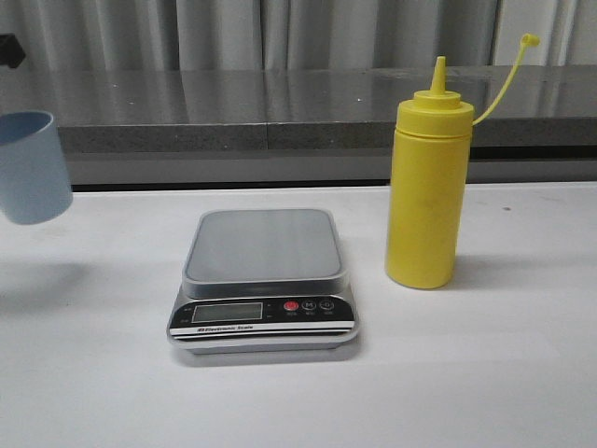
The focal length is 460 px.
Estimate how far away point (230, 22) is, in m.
1.175
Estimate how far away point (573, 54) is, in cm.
118.9
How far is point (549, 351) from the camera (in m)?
0.345
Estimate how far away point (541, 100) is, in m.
1.217
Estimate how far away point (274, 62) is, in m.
1.200
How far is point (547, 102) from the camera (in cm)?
121.9
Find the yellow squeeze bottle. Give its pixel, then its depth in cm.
(429, 175), 38.1 cm
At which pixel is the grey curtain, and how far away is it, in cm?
(199, 35), 117.9 cm
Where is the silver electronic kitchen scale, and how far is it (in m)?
(265, 294), 0.378 m
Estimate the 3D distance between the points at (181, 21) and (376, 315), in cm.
108.0
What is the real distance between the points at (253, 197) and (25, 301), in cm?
30.7
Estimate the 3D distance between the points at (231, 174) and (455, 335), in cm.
41.2
